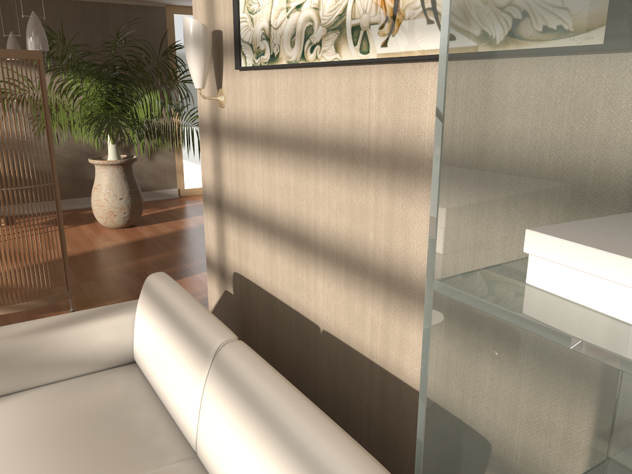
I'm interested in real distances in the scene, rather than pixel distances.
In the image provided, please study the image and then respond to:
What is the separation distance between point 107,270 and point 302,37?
3.31 m

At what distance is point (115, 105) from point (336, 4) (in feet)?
14.4

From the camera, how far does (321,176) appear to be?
5.78 feet

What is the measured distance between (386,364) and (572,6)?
1.26 m

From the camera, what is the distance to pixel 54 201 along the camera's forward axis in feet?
21.4

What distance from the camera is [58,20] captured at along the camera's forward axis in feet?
20.1

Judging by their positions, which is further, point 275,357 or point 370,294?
point 275,357

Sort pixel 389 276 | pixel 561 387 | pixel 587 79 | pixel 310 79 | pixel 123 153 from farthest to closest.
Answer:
pixel 123 153 > pixel 310 79 > pixel 389 276 > pixel 561 387 > pixel 587 79

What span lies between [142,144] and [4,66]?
187 cm

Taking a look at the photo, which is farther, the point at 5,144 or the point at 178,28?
the point at 178,28

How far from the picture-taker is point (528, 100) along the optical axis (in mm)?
487

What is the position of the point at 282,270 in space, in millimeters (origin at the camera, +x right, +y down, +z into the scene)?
(-128, 126, 2084)

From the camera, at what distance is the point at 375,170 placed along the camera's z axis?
4.99 ft

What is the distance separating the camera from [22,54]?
311cm

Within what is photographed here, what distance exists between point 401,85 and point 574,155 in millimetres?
895

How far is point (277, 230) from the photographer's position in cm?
207

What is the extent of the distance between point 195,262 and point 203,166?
215cm

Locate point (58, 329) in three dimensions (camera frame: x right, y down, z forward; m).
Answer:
(-0.96, 0.34, 2.03)

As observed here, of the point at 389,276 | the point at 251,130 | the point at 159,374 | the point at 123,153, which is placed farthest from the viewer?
the point at 123,153

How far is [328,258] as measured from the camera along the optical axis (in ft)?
5.89

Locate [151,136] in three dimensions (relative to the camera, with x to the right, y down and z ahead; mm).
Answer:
(-1691, -1037, 5626)

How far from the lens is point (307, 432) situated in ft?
3.87
